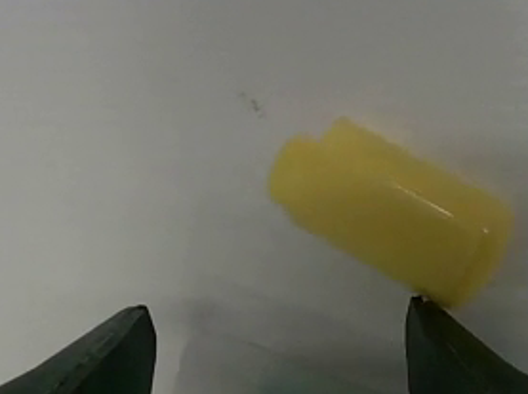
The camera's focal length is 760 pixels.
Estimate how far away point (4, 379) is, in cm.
20.1
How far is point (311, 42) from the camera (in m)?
0.155
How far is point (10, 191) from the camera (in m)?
0.189
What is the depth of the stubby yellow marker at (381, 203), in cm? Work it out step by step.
Actual size ≈ 4.7 cm
Edge pixels: (283, 150), (495, 265)
Apparent size = √((495 − 283)² + (265 − 150)²) = 241 px
Distance = focal length × actual size ÷ apparent size = 760 × 4.7 ÷ 241 = 14.8 cm
